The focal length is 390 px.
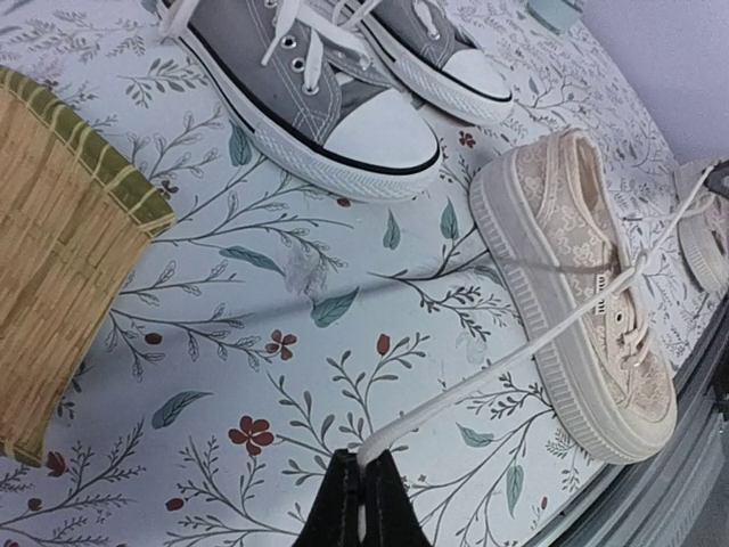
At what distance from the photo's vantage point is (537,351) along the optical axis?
9.13 inches

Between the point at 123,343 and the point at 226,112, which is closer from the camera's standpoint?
the point at 123,343

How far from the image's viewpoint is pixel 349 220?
0.222m

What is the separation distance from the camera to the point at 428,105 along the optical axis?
0.941ft

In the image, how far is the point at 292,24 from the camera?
0.185 metres

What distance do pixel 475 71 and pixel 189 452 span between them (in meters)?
0.302

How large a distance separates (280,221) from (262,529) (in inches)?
6.20

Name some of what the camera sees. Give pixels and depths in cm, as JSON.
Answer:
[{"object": "shoe", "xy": [581, 285], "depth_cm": 20.5}]

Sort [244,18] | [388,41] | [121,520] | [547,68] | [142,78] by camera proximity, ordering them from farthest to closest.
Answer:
[547,68], [388,41], [142,78], [244,18], [121,520]

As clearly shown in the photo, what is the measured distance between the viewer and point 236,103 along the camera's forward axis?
0.671 feet

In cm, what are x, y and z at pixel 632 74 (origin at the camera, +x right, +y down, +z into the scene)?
(54.2, -38.6, 57.8)

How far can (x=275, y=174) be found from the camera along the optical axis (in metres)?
0.216

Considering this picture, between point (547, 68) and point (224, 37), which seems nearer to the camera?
point (224, 37)

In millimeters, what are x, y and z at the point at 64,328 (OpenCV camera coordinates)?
(-122, 25, 127)

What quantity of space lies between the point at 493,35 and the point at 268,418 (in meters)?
0.455

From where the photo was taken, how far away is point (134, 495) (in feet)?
0.438

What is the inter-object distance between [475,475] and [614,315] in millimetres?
128

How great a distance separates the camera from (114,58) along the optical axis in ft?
0.665
